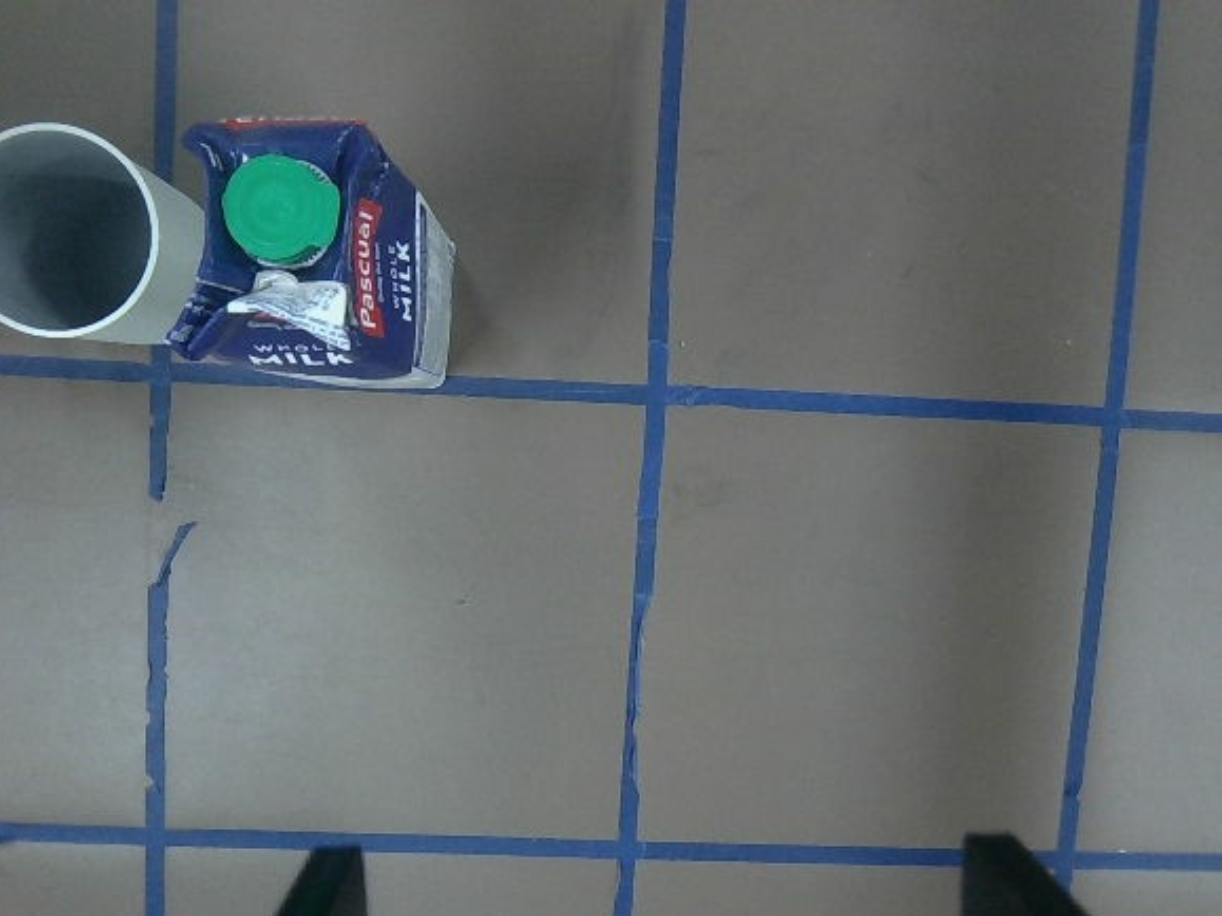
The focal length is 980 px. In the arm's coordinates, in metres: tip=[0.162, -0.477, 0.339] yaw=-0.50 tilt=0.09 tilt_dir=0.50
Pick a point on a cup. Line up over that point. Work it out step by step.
Cup: pixel (66, 241)
Going straight down, the gripper lands at: (579, 592)
Gap right in the picture: about -0.242 m
Gap up in the picture: about 0.176 m
Picture right, in the arm's axes = (cos(yaw), sin(yaw)) = (cos(-0.50), sin(-0.50)) = (0.878, -0.479)
Picture up, in the arm's axes = (-sin(yaw), cos(yaw)) = (0.479, 0.878)
Move = gap right * picture right + gap up * picture up = -0.242 * (0.878, -0.479) + 0.176 * (0.479, 0.878) = (-0.128, 0.270) m
New position = tip + move = (0.162, -0.477) + (-0.128, 0.270) = (0.034, -0.207) m
Distance to move = sqrt((-0.128)^2 + 0.270^2) = 0.299 m
Lined up before the move (within 0.02 m)? 0.299 >= 0.02, so no
